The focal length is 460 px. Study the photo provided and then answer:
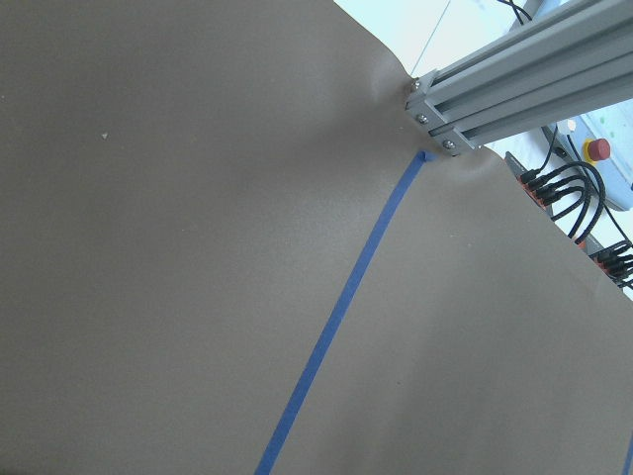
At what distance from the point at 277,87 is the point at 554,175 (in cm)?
37.7

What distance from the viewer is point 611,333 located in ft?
1.575

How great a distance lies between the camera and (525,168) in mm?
567

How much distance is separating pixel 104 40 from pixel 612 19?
0.281 m

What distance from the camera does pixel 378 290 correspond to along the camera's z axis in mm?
346

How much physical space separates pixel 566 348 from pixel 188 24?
1.418ft

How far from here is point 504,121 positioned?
0.335 m

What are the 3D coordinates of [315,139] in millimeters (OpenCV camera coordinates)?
(-1, -72, 329)

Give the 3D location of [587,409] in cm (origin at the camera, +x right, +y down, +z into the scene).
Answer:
(26.9, 16.8, 45.3)

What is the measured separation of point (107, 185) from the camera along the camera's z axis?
0.264m

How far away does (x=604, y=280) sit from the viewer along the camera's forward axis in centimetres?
48.1

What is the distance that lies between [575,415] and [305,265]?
32.5 cm

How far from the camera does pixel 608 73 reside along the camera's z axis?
0.856 ft

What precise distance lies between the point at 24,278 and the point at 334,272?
0.189 m

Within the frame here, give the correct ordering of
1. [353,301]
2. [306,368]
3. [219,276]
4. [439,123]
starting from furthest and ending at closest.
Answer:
[439,123] > [353,301] > [306,368] > [219,276]

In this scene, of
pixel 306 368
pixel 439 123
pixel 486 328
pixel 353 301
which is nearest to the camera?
pixel 306 368

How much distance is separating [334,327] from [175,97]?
0.186 metres

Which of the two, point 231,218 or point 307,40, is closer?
point 231,218

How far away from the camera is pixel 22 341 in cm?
23.9

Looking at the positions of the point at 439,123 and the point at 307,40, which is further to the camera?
the point at 439,123

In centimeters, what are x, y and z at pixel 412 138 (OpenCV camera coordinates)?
(7.8, -8.2, 37.0)

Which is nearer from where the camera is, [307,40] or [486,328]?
[307,40]

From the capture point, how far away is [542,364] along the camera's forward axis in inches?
16.79
